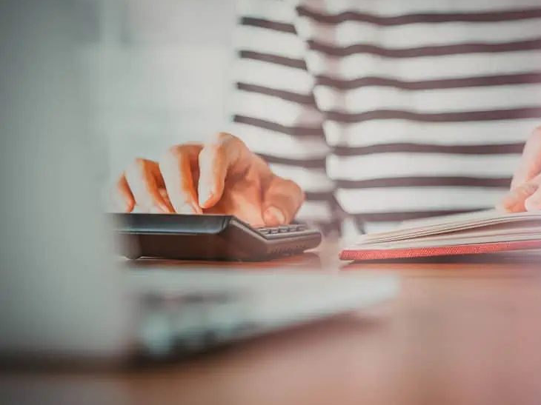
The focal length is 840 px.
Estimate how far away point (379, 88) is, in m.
0.670
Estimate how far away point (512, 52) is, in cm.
62.3
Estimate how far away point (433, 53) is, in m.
0.637
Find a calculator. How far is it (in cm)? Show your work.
Pixel: (208, 237)
Edges: (116, 234), (319, 243)
Span in the image = √((319 − 116)² + (243 − 234)²) = 203 px
Real span ≈ 11.5 cm
Depth = focal length × real span / span in the image = 840 × 11.5 / 203 = 47.6 cm
